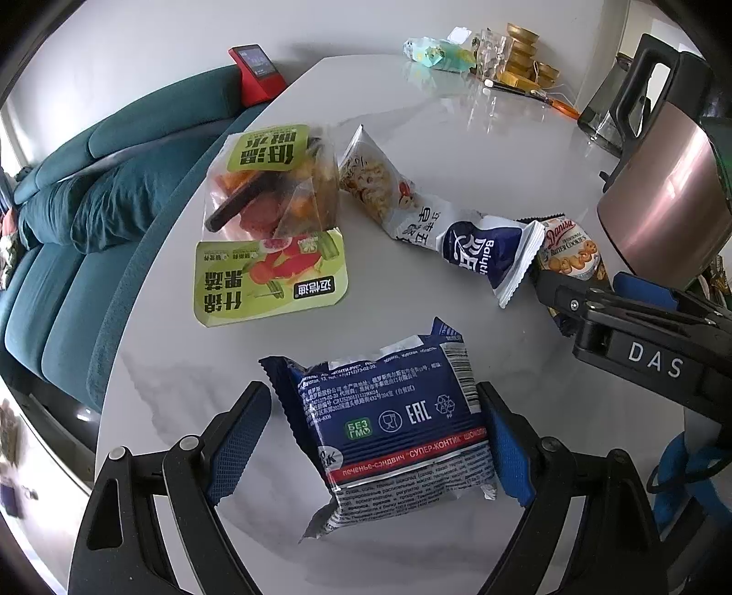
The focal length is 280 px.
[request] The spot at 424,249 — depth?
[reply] It's about 16.4 cm away.
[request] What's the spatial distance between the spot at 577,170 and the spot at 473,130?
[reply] Just about 15.3 cm.
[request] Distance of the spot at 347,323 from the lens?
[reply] Close to 13.8 cm.
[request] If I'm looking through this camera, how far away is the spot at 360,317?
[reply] Around 14.0 cm.
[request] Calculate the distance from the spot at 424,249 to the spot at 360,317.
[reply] Best guess: 6.0 cm.
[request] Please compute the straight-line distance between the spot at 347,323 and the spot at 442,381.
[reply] 6.1 cm or so.
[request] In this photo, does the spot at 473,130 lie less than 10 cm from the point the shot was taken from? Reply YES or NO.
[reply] NO
